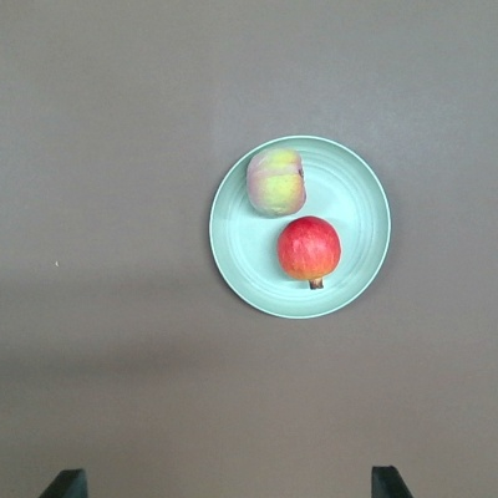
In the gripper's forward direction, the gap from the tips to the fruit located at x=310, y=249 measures 40.0 centimetres.
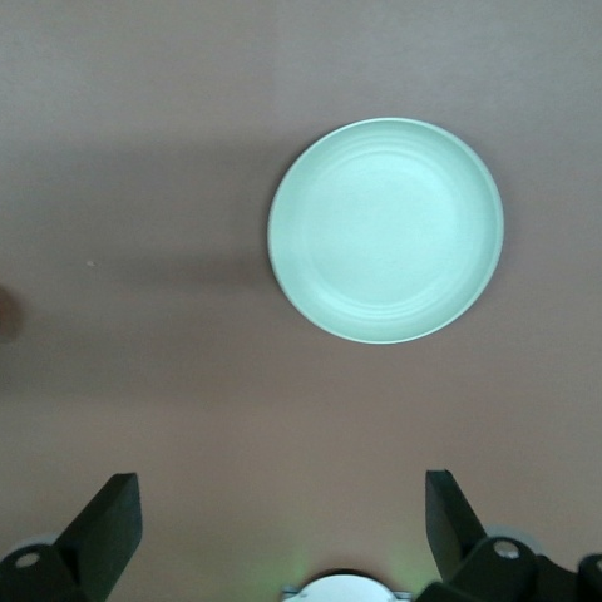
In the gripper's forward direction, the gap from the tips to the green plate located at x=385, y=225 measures 33.1 centimetres.
